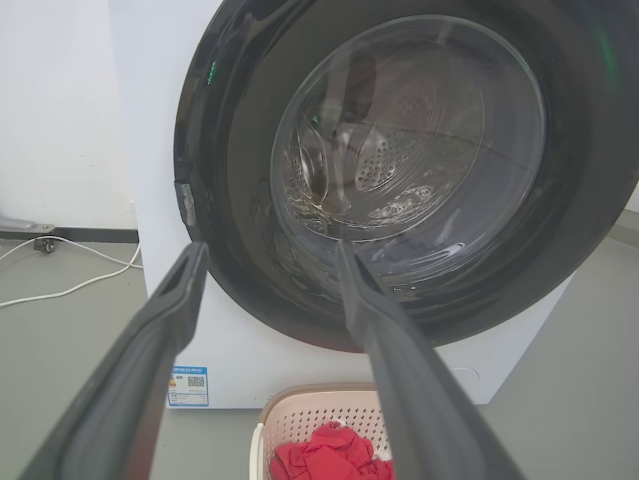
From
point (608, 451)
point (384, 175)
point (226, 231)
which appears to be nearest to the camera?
point (226, 231)

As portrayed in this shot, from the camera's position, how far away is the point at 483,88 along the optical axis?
1.212 ft

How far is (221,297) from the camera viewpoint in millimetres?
441

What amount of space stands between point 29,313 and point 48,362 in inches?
7.52

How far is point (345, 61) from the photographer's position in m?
0.32

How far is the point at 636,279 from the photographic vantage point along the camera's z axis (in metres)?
1.20

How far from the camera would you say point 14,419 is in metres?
0.52

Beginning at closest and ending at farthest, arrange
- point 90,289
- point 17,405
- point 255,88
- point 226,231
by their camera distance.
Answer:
point 255,88 → point 226,231 → point 17,405 → point 90,289

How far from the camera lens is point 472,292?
462 millimetres

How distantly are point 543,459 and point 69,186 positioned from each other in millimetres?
1327

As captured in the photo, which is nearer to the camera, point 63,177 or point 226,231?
point 226,231

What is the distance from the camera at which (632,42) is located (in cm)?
30.6

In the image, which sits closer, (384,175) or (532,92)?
(532,92)

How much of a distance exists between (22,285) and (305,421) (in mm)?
866

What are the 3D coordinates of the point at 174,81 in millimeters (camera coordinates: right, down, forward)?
(-138, -152, 291)

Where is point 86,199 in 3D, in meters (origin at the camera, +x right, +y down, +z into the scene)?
(-0.731, -0.128, 0.933)

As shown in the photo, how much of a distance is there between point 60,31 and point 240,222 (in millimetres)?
791

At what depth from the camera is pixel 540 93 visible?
1.128 ft

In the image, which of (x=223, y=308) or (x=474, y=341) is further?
(x=474, y=341)

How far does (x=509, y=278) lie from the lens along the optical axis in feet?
1.48

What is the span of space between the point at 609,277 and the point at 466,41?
1.25m

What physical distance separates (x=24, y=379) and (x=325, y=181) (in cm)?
73.0

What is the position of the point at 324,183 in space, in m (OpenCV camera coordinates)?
(0.005, -0.073, 0.422)
